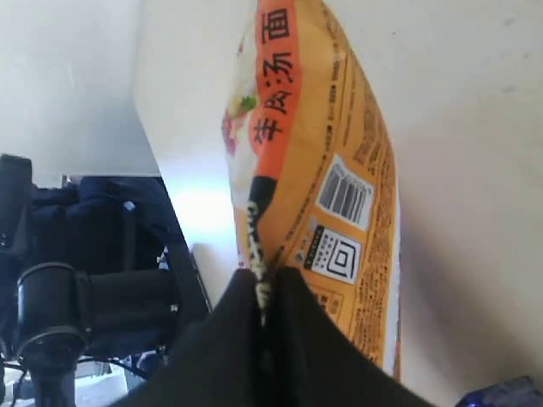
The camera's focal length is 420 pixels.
Input: Relative to the camera, is the spot at 93,115 nearer than the spot at 540,104?
[A] No
[B] Yes
Output: [A] No
Input: From where this photo was taken, how far away is the spot at 434,34?
[A] 216 mm
[B] 1214 mm
[C] 384 mm
[D] 683 mm
Output: [A] 216 mm
Input: camera to the spot at 456,256 distance pls
[A] 50 mm
[B] 426 mm
[C] 102 mm
[D] 209 mm
Output: [D] 209 mm
Input: Is it more than 300 mm from the camera to the spot at 480,274?
[A] Yes
[B] No
Output: [B] No
Input: From the camera's viewpoint, is the spot at 213,116 closer in than the spot at 475,28?
[A] Yes
[B] No
Output: [B] No
Input: Let me check the distance from the spot at 540,104 to the spot at 475,28.
[A] 50 mm
[B] 110 mm
[C] 23 mm
[D] 10 mm
Output: [A] 50 mm
Input: how far the spot at 456,256 from the spot at 93,115
[A] 785 mm
[B] 477 mm
Output: [A] 785 mm
